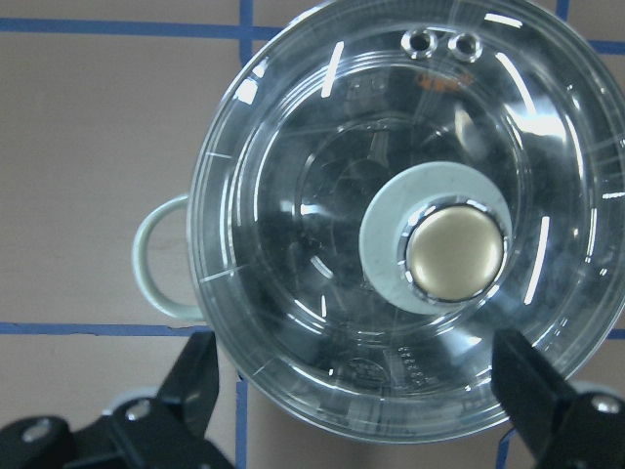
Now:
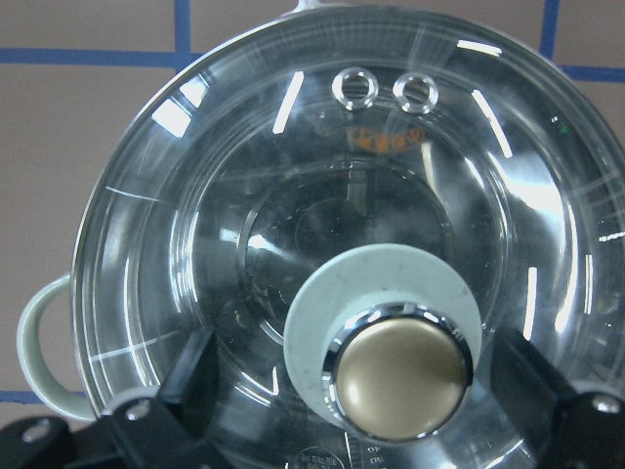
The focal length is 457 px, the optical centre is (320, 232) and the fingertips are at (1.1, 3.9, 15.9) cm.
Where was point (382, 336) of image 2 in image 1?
[442, 221]
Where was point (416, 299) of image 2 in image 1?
[466, 194]
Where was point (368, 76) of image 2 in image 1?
[430, 33]
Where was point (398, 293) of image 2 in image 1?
[452, 192]
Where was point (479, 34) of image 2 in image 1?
[509, 1]
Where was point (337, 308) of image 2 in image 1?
[404, 209]
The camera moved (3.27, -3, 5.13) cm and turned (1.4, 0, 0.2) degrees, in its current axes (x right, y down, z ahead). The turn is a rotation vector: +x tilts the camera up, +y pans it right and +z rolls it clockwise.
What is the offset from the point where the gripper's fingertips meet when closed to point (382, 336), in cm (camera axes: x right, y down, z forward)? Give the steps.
Match in image 1: (442, 221)
Lens distortion: small
With the camera's turn undone = (442, 221) rotated by (-1.4, 0, -0.2) degrees = (442, 232)
Shift in y = 232 - 336 = -104 px
Pixels from centre = 232 - 232 = 0 px
Depth = (focal length * move down - pixels from centre * move ahead) / shift = (457 * (-3) - 0 * 5.13) / (-104) = (-1371 - 0) / (-104) = -1371 / (-104) = 13.2 cm
Right of the camera = (x - centre x) * depth / focal length = (382 - 320) * 13.2 / 457 = 1.8 cm
Down from the camera = (y - centre y) * depth / focal length = (336 - 232) * 13.2 / 457 = 3.0 cm
Offset = (right, down, depth) - fingertips = (1.8, 3.0, 13.2) - (1.1, 3.9, 15.9) = (0.7, -0.9, -2.7) cm
Between the fingers? maybe
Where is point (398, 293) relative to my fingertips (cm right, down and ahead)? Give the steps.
Match in image 1: (452, 192)
Lens distortion: small
With the camera's turn undone = (452, 192) rotated by (-1.4, 0, -0.2) degrees = (452, 203)
Shift in y = 203 - 293 = -90 px
Pixels from centre = 203 - 232 = -29 px
Depth = (focal length * move down - pixels from centre * move ahead) / shift = (457 * (-3) - (-29) * 5.13) / (-90) = (-1371 - (-148.77)) / (-90) = -1222.23 / (-90) = 13.6 cm
Right of the camera = (x - centre x) * depth / focal length = (398 - 320) * 13.6 / 457 = 2.3 cm
Down from the camera = (y - centre y) * depth / focal length = (293 - 232) * 13.6 / 457 = 1.8 cm
Offset = (right, down, depth) - fingertips = (2.3, 1.8, 13.6) - (1.1, 3.9, 15.9) = (1.2, -2.1, -2.3) cm
Between the fingers? no
